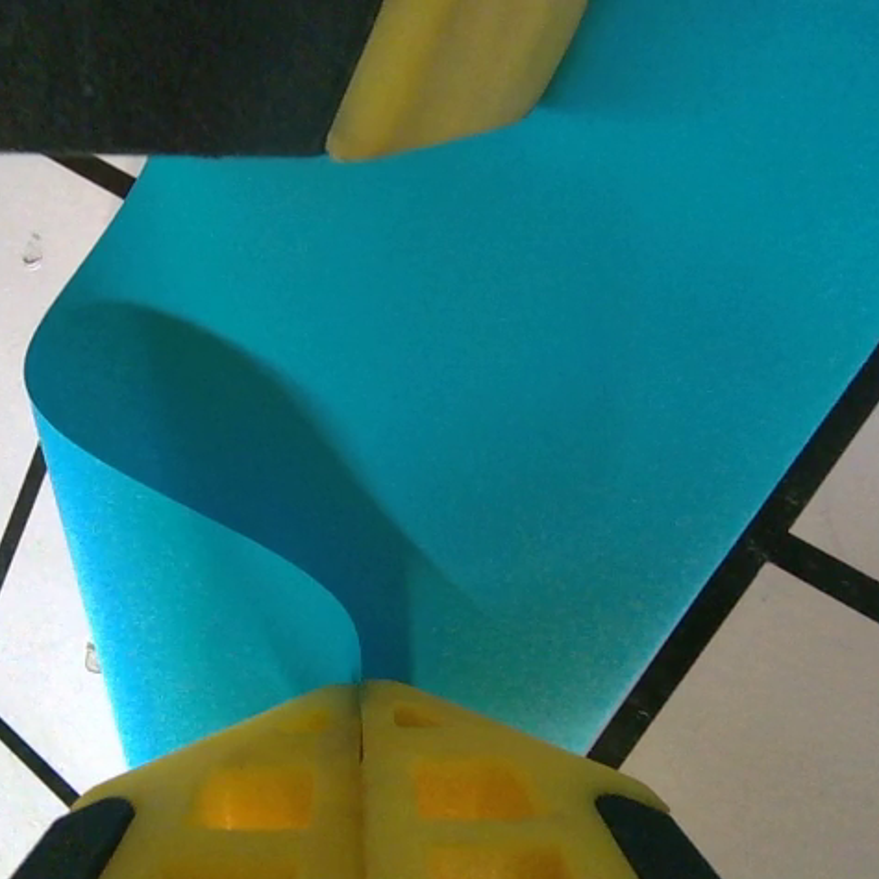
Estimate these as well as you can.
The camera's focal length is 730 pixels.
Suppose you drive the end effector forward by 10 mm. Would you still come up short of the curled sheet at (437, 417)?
yes

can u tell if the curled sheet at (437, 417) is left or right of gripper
right

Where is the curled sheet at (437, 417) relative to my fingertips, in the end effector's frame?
right: 10 mm / up: 34 mm / forward: 20 mm

